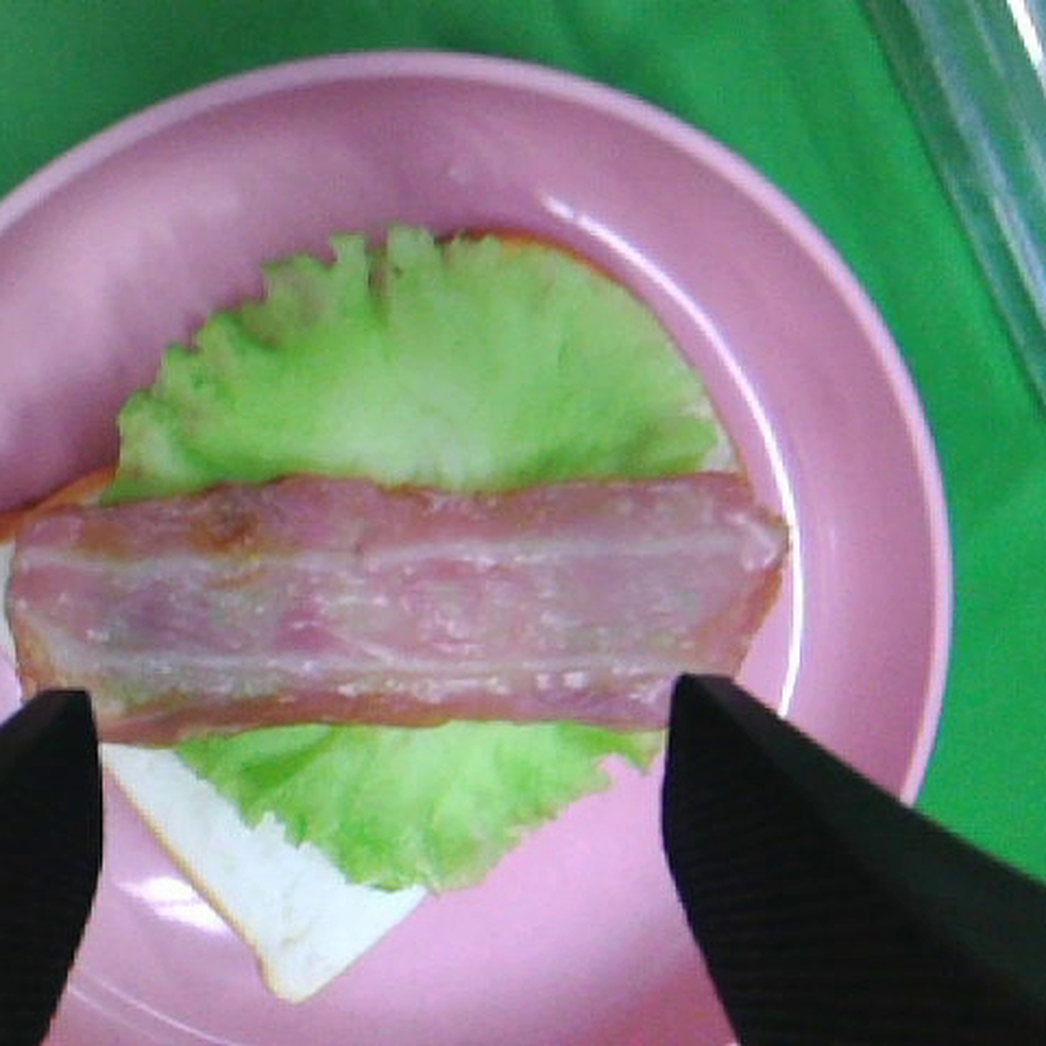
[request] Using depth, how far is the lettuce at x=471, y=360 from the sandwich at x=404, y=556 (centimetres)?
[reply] 3.6 cm.
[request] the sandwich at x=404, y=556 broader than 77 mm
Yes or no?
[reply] Yes.
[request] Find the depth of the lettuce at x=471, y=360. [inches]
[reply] 7.4 in.
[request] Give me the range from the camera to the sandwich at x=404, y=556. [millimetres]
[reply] 187 mm.
